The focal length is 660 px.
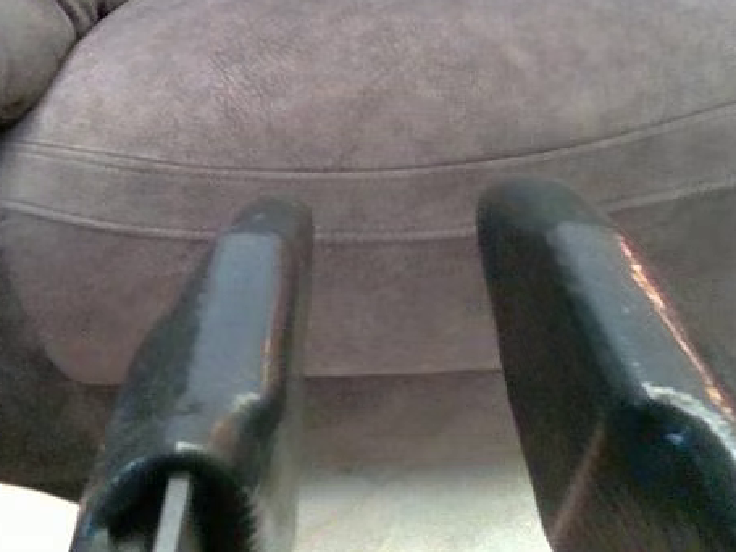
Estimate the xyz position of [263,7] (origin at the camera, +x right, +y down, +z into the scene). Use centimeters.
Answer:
(-7.0, -18.0, 42.0)

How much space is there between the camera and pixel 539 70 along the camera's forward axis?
1.228ft

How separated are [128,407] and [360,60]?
34.6 cm

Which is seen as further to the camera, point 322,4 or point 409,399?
point 409,399

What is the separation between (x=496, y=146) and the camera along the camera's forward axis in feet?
1.21

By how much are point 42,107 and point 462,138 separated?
9.91 inches

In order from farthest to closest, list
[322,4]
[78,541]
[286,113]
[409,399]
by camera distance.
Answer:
[409,399], [322,4], [286,113], [78,541]

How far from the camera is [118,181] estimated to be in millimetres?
363

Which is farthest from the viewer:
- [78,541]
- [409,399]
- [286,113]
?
[409,399]

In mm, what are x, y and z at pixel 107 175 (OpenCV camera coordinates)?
(-151, -59, 363)

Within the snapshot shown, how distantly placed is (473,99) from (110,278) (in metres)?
0.24

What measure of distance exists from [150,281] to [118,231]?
0.121ft

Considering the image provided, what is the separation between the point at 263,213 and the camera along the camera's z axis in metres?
0.08

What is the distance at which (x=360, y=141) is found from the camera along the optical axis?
14.42 inches

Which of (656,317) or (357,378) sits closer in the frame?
(656,317)

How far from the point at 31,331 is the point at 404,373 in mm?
257

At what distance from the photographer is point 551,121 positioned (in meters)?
0.37

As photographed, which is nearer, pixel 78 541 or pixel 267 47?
pixel 78 541

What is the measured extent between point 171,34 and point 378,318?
0.752ft

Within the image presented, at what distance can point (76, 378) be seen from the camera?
44.7cm

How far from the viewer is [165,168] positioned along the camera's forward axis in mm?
363

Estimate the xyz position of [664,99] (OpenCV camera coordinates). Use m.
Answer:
(0.165, -0.100, 0.373)

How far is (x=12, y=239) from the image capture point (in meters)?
0.38
